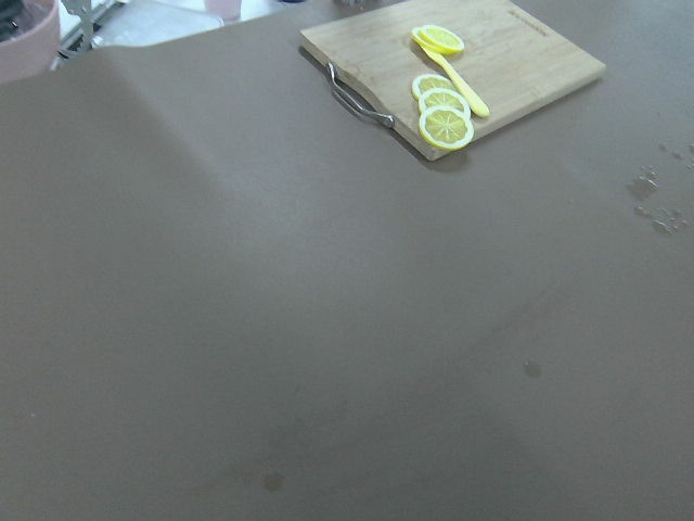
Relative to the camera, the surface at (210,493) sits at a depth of 32.0 centimeters.
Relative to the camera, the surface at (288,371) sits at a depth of 37.4 centimeters.
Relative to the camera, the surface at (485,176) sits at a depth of 52.8 centimeters.
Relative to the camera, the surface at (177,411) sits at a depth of 34.6 centimeters.
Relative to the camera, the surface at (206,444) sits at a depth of 33.6 centimeters.
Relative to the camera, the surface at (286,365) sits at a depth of 37.7 centimeters.
